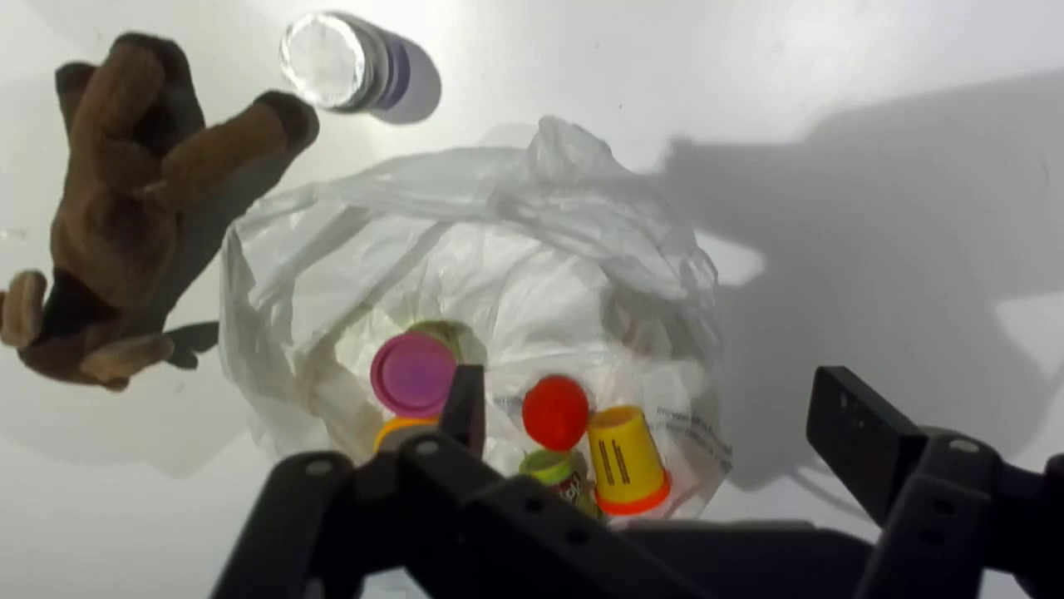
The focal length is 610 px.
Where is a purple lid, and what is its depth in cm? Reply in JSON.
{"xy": [414, 373], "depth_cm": 35.6}
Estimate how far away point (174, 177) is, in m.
0.308
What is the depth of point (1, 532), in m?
0.465
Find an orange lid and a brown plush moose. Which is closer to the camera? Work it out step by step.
Orange lid: pixel (624, 458), depth ≈ 38.6 cm
Brown plush moose: pixel (116, 233), depth ≈ 29.7 cm
Comparison: 29.7 < 38.6
Answer: brown plush moose
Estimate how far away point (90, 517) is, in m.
0.458
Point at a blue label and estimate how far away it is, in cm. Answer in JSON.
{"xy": [337, 64], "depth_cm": 27.3}
